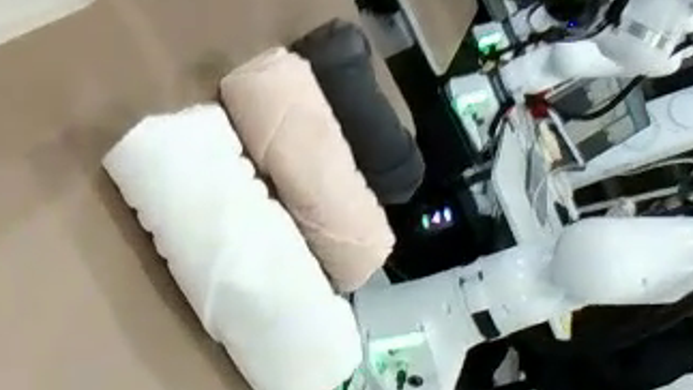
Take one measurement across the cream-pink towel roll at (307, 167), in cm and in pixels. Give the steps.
Real span ≈ 21.1 cm
Edge pixels: (253, 60), (365, 280)
Apparent span = √((365 - 253)² + (280 - 60)²) = 247 px
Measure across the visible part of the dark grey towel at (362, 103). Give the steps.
Real span ≈ 20.3 cm
Edge pixels: (319, 26), (413, 193)
Apparent span = √((413 - 319)² + (193 - 26)²) = 192 px
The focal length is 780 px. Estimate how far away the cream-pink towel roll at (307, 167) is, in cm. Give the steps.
Distance from the camera = focal length × real span / apparent span = 780 × 21.1 / 247 = 66.6 cm
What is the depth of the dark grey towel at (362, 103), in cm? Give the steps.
Distance from the camera = focal length × real span / apparent span = 780 × 20.3 / 192 = 82.5 cm
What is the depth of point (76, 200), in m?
0.44
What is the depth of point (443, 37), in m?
2.09
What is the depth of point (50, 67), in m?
0.46
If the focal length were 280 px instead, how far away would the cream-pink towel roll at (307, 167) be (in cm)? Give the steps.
Distance from the camera = focal length × real span / apparent span = 280 × 21.1 / 247 = 23.9 cm
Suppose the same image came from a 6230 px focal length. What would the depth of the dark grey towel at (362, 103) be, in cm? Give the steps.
Distance from the camera = focal length × real span / apparent span = 6230 × 20.3 / 192 = 658.7 cm
